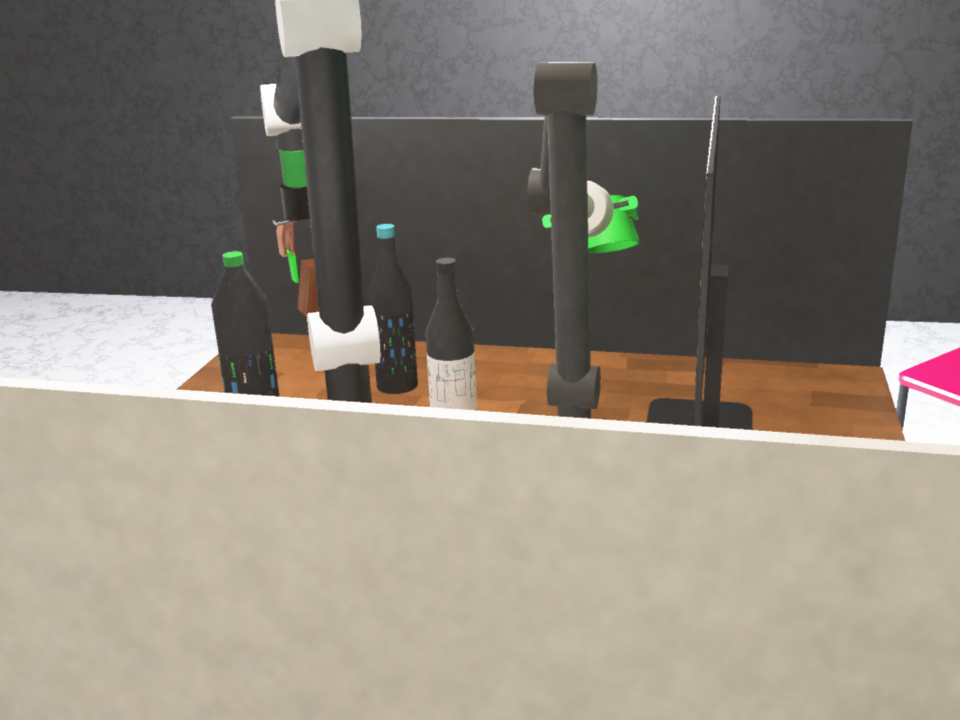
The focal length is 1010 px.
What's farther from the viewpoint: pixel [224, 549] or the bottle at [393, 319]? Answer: The bottle at [393, 319] is deeper.
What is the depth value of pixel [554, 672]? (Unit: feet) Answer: 3.6 ft.
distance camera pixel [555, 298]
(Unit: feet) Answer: I'd estimate 4.5 ft.
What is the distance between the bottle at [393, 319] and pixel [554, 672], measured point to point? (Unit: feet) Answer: About 2.7 ft apart.
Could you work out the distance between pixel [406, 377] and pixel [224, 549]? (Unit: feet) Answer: 2.4 ft or so.
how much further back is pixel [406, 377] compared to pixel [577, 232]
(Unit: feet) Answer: Around 1.6 ft, I think.
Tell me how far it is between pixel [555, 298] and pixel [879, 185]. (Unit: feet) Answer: About 2.6 ft.
